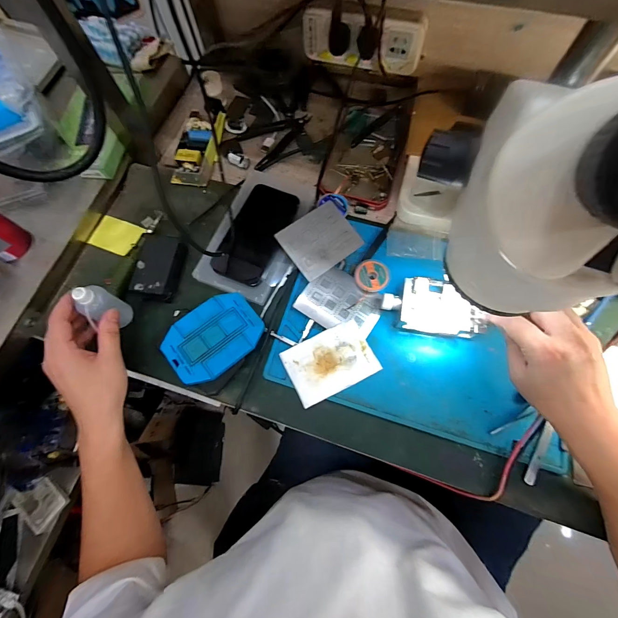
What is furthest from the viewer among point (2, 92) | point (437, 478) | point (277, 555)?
point (2, 92)

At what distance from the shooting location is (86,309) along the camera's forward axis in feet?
1.10

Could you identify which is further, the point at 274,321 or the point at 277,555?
the point at 274,321

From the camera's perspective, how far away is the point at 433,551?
1.102 feet

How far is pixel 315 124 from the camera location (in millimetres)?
514

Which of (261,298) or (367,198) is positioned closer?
(261,298)

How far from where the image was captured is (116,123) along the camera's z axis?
0.44m

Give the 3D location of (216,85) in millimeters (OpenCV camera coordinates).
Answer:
(-148, -356, 507)

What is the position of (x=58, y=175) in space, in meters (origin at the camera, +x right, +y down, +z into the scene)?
(-0.281, -0.148, 0.347)

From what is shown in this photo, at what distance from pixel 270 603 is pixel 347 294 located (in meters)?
0.31

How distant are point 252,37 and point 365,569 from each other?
756mm

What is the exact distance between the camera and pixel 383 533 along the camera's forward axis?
334 mm

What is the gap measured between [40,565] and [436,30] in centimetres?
107.8

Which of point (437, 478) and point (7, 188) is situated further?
point (7, 188)

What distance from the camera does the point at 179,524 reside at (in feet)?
3.12

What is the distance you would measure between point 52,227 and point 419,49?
1.978 feet

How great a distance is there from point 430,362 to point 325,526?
218 millimetres

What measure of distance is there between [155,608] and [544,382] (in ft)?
1.20

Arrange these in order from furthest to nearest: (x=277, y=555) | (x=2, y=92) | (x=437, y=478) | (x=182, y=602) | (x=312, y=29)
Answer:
(x=312, y=29) > (x=2, y=92) > (x=437, y=478) > (x=277, y=555) > (x=182, y=602)

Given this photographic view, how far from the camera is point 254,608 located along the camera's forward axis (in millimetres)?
210

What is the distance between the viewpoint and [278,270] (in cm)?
41.9

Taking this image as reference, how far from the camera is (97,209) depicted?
459 millimetres

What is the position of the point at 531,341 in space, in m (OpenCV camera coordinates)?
(0.203, 0.031, 0.285)
